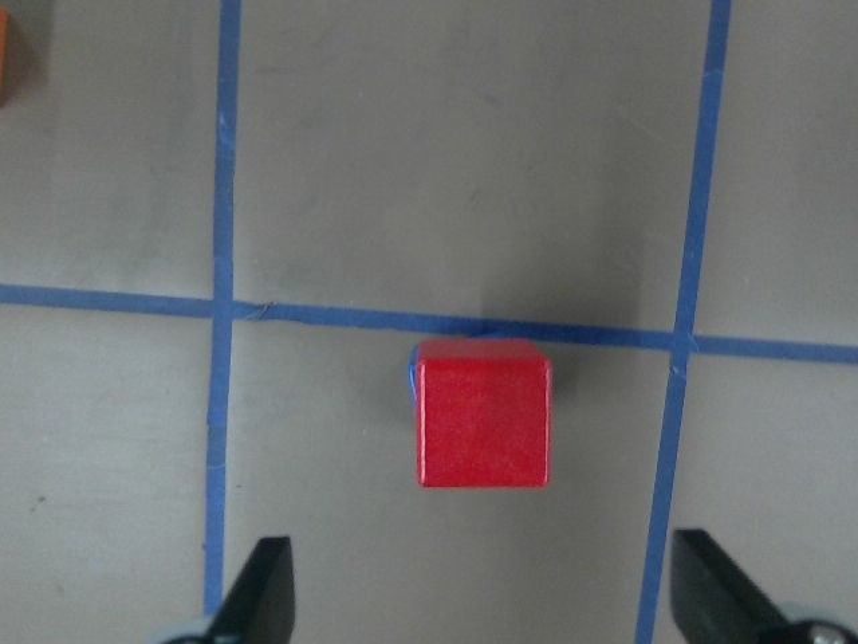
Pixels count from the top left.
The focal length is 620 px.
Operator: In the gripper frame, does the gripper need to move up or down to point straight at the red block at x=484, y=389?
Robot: up
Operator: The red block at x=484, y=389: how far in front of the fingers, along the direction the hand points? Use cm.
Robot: about 7.0 centimetres
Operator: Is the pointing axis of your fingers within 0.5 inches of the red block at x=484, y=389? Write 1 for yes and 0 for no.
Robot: 0
